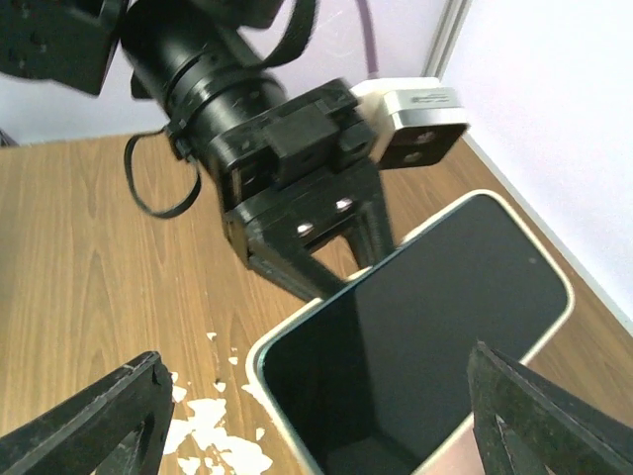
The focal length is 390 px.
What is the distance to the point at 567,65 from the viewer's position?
488mm

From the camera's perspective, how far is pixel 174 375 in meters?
0.364

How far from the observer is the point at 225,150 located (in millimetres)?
140

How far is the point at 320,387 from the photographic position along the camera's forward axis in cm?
15.0

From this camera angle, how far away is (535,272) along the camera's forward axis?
18.9cm

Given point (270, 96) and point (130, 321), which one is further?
point (130, 321)

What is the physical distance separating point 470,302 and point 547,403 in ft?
0.375

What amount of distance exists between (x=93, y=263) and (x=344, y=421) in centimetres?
38.3

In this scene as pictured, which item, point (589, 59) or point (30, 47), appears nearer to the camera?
point (30, 47)

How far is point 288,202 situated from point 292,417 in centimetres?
8.4

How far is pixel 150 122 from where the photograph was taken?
614 millimetres

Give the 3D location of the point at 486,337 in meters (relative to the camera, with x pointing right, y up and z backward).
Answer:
(0.075, -0.044, -0.172)

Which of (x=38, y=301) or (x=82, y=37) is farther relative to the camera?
(x=38, y=301)

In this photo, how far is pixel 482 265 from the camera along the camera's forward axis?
0.182m

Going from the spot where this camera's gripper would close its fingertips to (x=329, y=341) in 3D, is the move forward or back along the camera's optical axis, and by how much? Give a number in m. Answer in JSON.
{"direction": "forward", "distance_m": 0.059}

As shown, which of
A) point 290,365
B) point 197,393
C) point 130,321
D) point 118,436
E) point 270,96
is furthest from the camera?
point 130,321

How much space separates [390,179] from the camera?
1.867ft

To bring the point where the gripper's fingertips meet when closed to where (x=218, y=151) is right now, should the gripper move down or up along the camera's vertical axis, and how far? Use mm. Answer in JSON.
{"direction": "up", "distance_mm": 65}

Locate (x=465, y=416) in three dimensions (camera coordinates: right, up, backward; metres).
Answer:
(0.061, -0.073, -0.158)

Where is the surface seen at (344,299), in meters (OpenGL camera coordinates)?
(0.011, -0.025, -0.160)

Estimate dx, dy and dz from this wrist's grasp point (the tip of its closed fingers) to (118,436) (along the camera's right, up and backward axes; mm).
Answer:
(-38, -4, 25)

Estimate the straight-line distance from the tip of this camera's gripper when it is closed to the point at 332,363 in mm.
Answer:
59

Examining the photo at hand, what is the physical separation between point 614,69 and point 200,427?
22.75 inches

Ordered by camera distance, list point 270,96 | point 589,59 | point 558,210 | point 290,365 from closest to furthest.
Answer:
1. point 290,365
2. point 270,96
3. point 589,59
4. point 558,210

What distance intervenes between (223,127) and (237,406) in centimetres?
27.4

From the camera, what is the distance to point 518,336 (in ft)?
0.576

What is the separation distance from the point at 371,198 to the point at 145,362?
0.382ft
